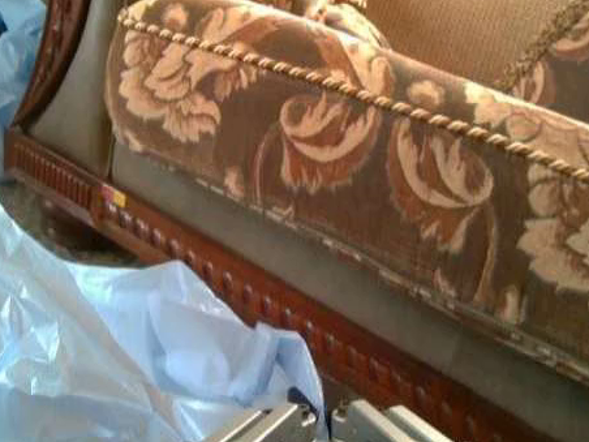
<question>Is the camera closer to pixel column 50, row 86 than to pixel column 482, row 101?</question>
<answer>no</answer>
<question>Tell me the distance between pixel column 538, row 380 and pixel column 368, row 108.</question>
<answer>approx. 38.1 cm</answer>
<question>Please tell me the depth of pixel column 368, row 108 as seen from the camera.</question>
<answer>approx. 56.7 cm</answer>
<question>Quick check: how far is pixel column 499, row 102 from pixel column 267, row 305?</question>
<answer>approx. 42.4 cm</answer>
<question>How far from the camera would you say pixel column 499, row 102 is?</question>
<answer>approx. 56.0 cm</answer>
